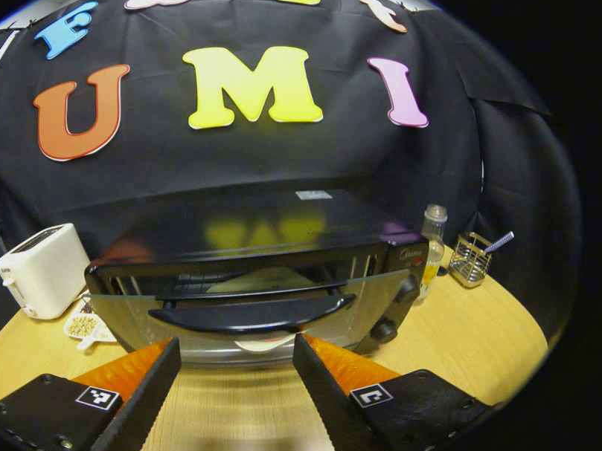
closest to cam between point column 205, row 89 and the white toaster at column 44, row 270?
The white toaster at column 44, row 270 is the nearer one.
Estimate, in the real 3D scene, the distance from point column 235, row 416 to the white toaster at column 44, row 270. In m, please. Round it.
That's roughly 0.41 m.
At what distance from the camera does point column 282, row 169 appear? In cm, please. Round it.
55 cm or so.
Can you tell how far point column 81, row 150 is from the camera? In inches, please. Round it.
It's roughly 14 in from the lens.
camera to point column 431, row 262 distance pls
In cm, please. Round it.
Roughly 33 cm.
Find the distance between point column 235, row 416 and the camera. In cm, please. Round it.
It's roughly 17 cm from the lens.
